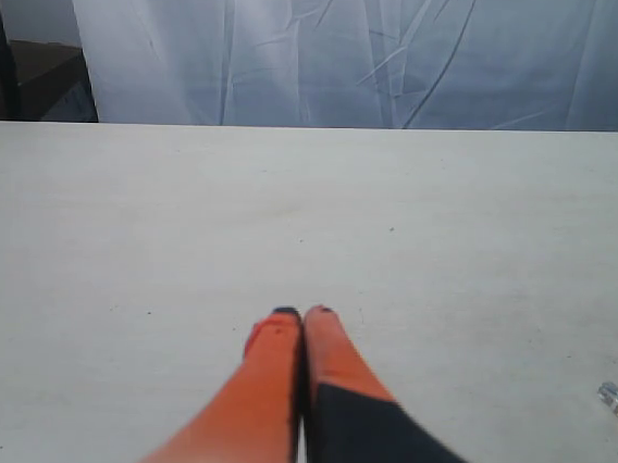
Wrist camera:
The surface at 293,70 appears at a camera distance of 789 millimetres.
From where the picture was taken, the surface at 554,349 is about 379 millimetres away.
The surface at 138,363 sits 361 millimetres from the camera.
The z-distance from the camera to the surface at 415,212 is 525 millimetres.
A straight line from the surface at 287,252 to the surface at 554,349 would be 215 millimetres long.
